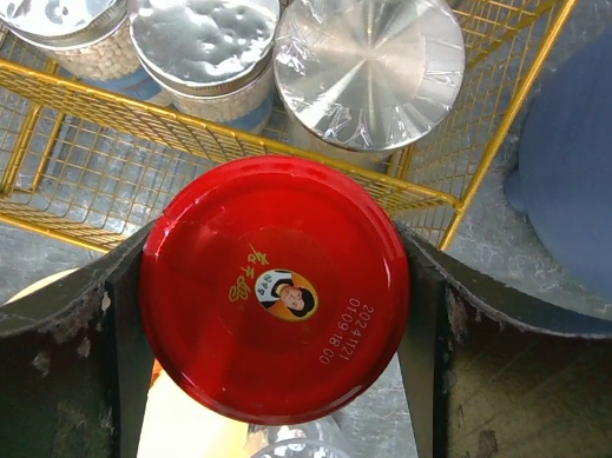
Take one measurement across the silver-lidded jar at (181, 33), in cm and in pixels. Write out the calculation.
Real size ≈ 5.1 cm
Opposite edges: (131, 31), (273, 39)
Size in pixels = √((273 − 131)² + (39 − 31)²) = 142 px
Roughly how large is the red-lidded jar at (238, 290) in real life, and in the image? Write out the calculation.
Real size ≈ 6.6 cm
Opposite edges: (140, 290), (408, 290)
Size in pixels = 408 − 140 = 268 px
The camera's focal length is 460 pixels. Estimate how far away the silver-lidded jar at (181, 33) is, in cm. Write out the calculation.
Distance = focal length × real size / size in pixels = 460 × 5.1 / 142 = 16.5 cm
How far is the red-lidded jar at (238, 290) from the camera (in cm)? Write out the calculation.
Distance = focal length × real size / size in pixels = 460 × 6.6 / 268 = 11.3 cm
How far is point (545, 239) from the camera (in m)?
0.31
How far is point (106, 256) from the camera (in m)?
0.11
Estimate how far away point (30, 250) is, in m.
0.34
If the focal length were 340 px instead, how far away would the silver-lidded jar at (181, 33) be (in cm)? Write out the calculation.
Distance = focal length × real size / size in pixels = 340 × 5.1 / 142 = 12.2 cm
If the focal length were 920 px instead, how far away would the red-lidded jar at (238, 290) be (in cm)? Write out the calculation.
Distance = focal length × real size / size in pixels = 920 × 6.6 / 268 = 22.7 cm
